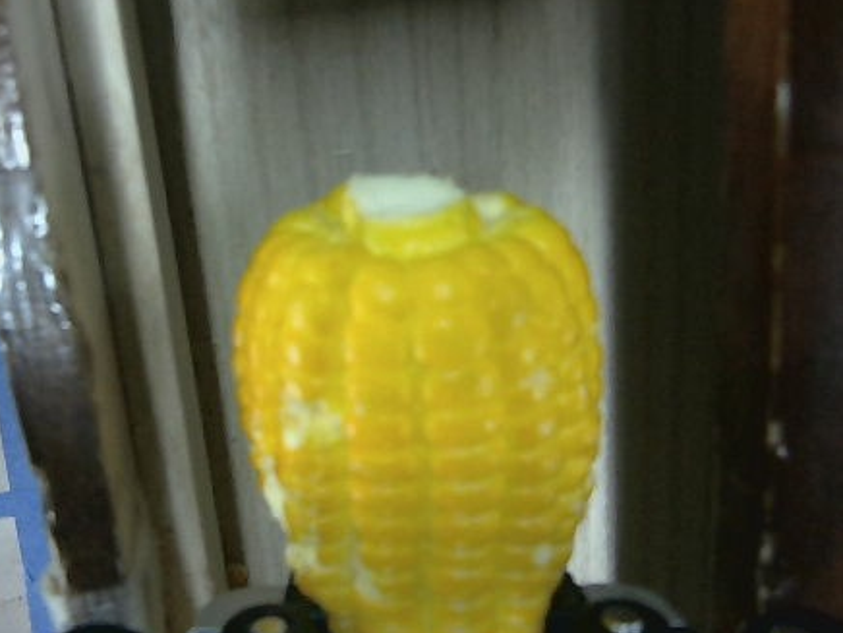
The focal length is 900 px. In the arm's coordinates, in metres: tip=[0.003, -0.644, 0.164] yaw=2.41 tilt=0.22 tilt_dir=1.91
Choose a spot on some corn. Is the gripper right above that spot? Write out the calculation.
Corn: at (418, 417)
Where the gripper would land: (291, 286)
Gap right in the picture ~ -0.012 m, after correcting for the viewing angle (in raw pixels, the point is right of the landing spot)
Gap up in the picture ~ 0.047 m, after correcting for the viewing angle (in raw pixels, the point is below the landing spot)
Picture right, in the arm's axes = (cos(yaw), sin(yaw)) = (cos(2.41), sin(2.41)) = (-0.744, 0.668)
Picture up, in the arm's axes = (-sin(yaw), cos(yaw)) = (-0.668, -0.744)
Move = gap right * picture right + gap up * picture up = -0.012 * (-0.744, 0.668) + 0.047 * (-0.668, -0.744) = (-0.022, -0.043) m
New position = tip + move = (0.003, -0.644) + (-0.022, -0.043) = (-0.019, -0.687) m
Distance to move = sqrt((-0.022)**2 + (-0.043)**2) = 0.048 m
Lined up (within 0.02 m)? 0.048 >= 0.02, so no
